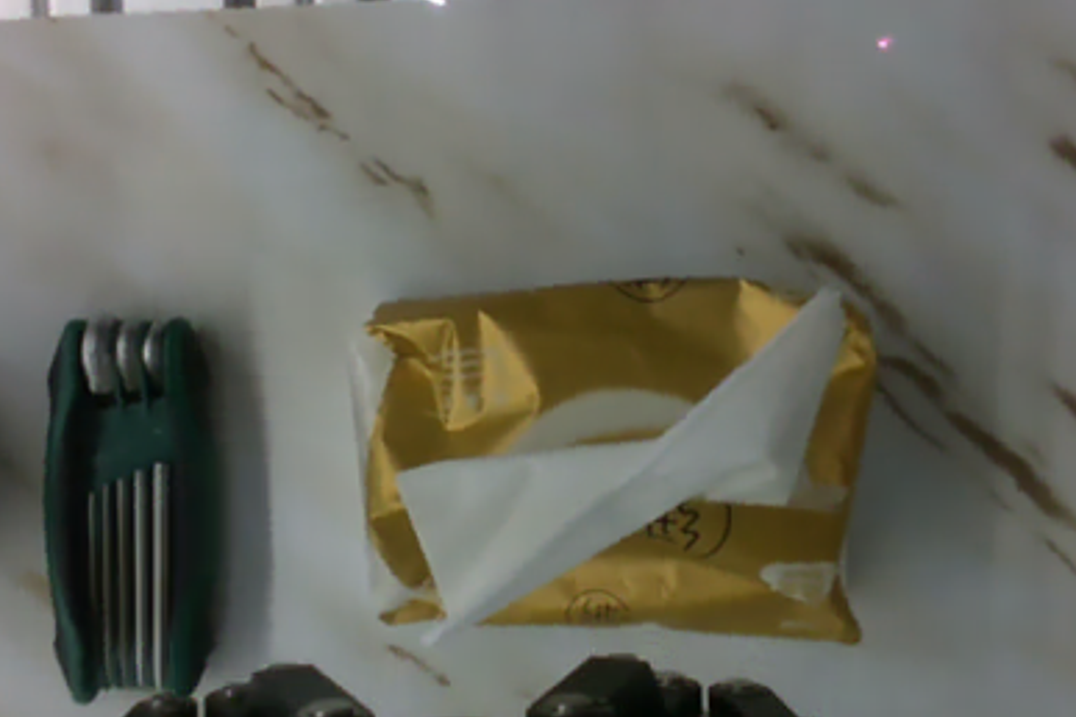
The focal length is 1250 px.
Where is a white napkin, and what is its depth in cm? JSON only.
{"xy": [524, 512], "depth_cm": 29.9}
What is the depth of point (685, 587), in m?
0.326
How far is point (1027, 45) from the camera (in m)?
0.357
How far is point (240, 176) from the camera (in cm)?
37.1
